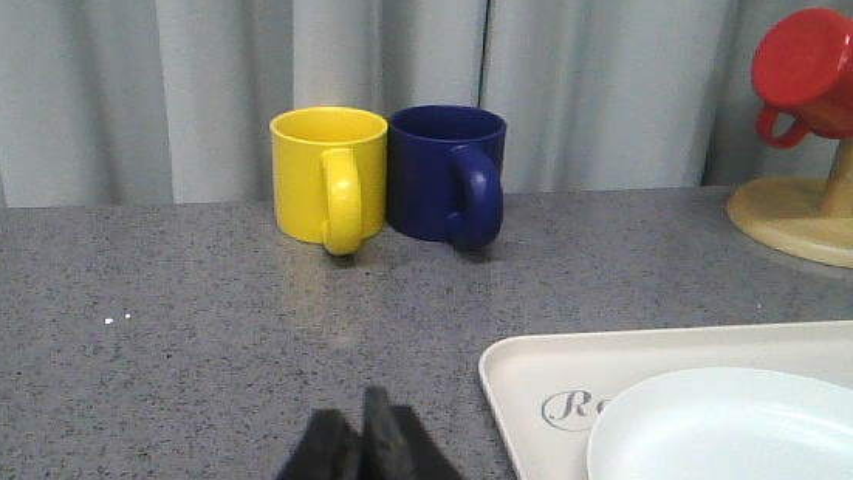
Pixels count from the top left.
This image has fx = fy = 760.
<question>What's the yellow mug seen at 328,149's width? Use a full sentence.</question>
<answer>A grasp on the yellow mug seen at 328,149 requires a jaw opening of about 8.3 cm.</answer>
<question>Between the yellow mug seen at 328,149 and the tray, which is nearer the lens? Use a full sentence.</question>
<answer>Looking at the tray and the yellow mug seen at 328,149, the camera sits closer to the tray.</answer>
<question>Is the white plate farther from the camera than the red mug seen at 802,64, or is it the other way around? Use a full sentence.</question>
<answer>Looking at the white plate and the red mug seen at 802,64, the one further back is the red mug.</answer>
